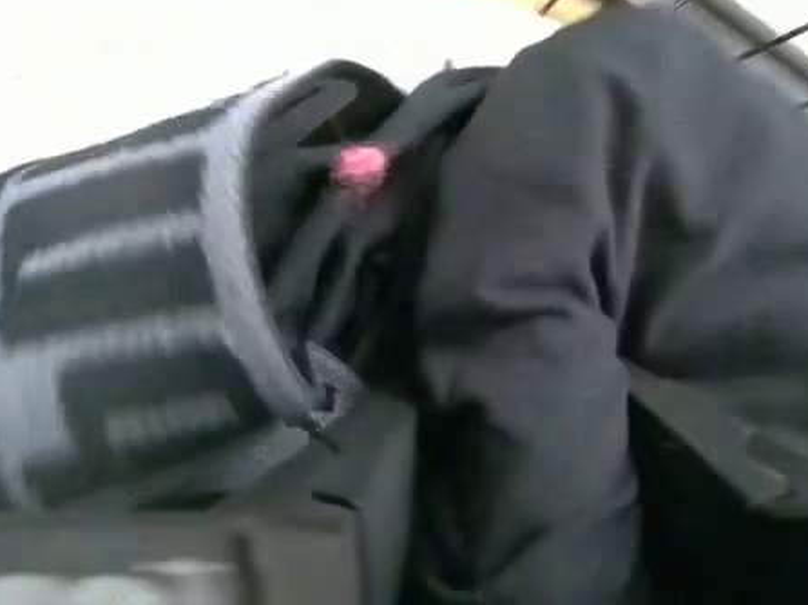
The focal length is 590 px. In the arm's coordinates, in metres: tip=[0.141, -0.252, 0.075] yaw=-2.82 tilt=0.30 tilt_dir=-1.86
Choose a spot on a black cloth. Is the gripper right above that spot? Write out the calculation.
Black cloth: at (638, 263)
Where the gripper would land: (525, 379)
Gap right in the picture ≈ 0.018 m
Gap up in the picture ≈ 0.022 m
Picture right, in the arm's axes = (cos(yaw), sin(yaw)) = (cos(-2.82), sin(-2.82)) = (-0.949, -0.316)
Picture up, in the arm's axes = (-sin(yaw), cos(yaw)) = (0.316, -0.949)
Move = gap right × picture right + gap up × picture up = 0.018 × (-0.949, -0.316) + 0.022 × (0.316, -0.949) = (-0.010, -0.027) m
Goal = tip + move = (0.141, -0.252) + (-0.010, -0.027) = (0.131, -0.279) m
Length of the move = √((-0.010)² + (-0.027)²) = 0.029 m
Lined up (within 0.02 m)? 0.029 ≥ 0.02, so no
